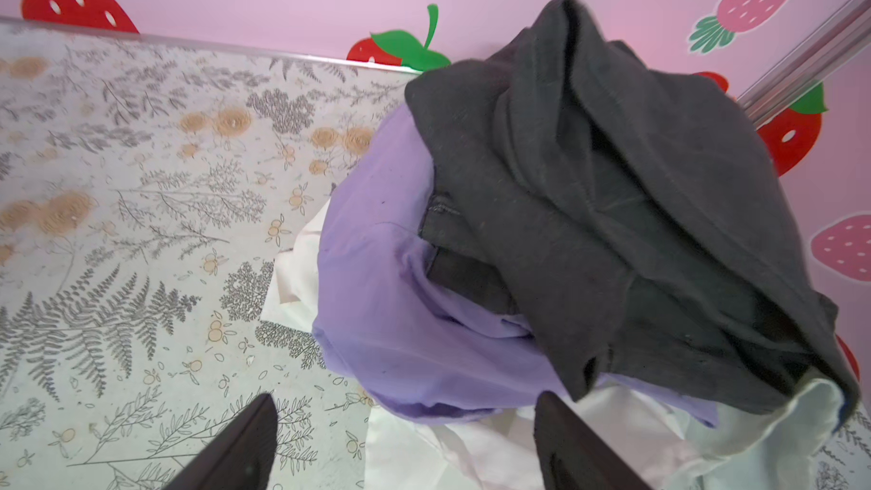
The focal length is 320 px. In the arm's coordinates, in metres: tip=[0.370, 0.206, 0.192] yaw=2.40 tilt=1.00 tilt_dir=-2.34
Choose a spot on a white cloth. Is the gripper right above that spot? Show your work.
White cloth: pixel (761, 484)
Where the gripper would land: (391, 423)
Offset right in the image ≈ 0.241 m
Offset up in the image ≈ -0.034 m
Image right, in the arm's axes = (cos(yaw), sin(yaw)) = (cos(2.40), sin(2.40)) = (-0.737, 0.675)
Image up, in the arm's axes = (-sin(yaw), cos(yaw)) = (-0.675, -0.737)
Move = offset right × image right + offset up × image up = 0.241 × (-0.737, 0.675) + (-0.034) × (-0.675, -0.737) = (-0.155, 0.188) m
Goal = tip + move = (0.370, 0.206) + (-0.155, 0.188) = (0.215, 0.394) m
Distance to move = √((-0.155)² + 0.188²) = 0.244 m
Lined up (within 0.02 m)? 0.244 ≥ 0.02, so no
